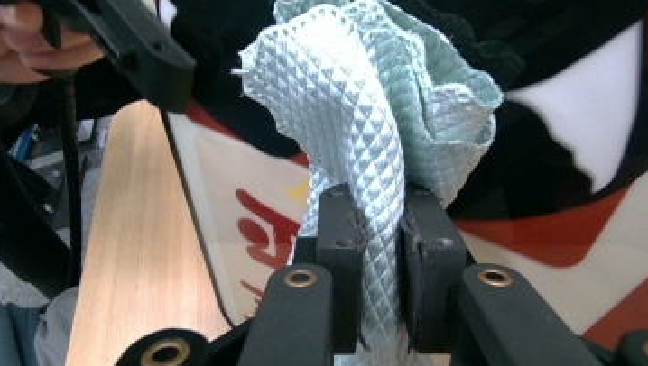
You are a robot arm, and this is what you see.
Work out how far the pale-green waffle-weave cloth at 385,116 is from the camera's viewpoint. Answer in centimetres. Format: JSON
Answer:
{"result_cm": 8.3}
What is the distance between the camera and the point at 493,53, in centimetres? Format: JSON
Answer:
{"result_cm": 6.4}
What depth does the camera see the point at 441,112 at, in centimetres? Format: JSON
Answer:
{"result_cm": 7.9}
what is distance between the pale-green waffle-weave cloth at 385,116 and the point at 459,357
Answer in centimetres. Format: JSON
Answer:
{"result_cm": 5.0}
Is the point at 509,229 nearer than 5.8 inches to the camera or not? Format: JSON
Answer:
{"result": true}
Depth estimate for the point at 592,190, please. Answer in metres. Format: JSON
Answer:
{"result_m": 0.075}
